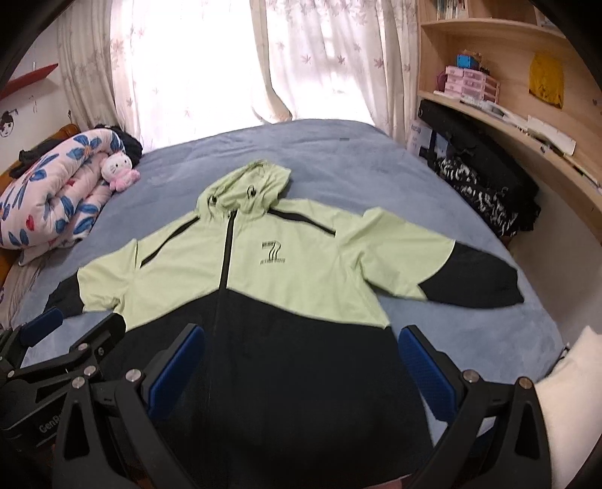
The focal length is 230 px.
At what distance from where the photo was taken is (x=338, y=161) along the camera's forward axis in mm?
696

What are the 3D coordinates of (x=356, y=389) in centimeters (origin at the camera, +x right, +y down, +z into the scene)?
(6.8, 16.1, 24.1)

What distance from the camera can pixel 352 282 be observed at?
0.36 meters

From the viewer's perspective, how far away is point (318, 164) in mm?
688

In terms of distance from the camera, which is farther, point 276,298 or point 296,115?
point 296,115

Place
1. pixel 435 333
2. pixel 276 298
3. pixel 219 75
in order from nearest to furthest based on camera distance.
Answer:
1. pixel 435 333
2. pixel 276 298
3. pixel 219 75

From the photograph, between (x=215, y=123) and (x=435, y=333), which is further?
(x=215, y=123)

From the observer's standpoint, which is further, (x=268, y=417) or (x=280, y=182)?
(x=280, y=182)

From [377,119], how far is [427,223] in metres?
0.92

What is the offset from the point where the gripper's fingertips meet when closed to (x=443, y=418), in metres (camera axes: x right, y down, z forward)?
(0.046, 0.017, -0.079)

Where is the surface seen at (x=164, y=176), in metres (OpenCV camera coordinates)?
(-0.542, -0.322, 0.753)

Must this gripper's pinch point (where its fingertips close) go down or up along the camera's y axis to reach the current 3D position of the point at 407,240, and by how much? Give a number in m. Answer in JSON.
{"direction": "up", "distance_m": 0.070}

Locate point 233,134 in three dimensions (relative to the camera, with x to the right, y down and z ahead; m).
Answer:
(-0.344, -0.631, 1.016)

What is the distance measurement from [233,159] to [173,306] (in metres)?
0.61

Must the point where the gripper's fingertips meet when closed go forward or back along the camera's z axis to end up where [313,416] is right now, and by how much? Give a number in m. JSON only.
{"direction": "forward", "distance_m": 0.092}

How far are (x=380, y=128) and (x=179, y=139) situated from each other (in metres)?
1.15

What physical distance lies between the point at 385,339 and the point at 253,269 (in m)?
0.26

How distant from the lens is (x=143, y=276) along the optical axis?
1.329 ft

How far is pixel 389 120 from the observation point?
105.5 cm

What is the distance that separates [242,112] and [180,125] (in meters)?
0.37

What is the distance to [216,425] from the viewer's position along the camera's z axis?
0.21 m

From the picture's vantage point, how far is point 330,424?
0.21 m

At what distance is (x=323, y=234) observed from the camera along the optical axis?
1.504 ft

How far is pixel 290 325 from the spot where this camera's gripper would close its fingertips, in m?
0.20

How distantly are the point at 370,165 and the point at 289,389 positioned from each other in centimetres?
66.5

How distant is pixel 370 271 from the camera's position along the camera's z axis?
36.8 centimetres

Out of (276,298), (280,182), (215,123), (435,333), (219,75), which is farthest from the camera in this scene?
(215,123)
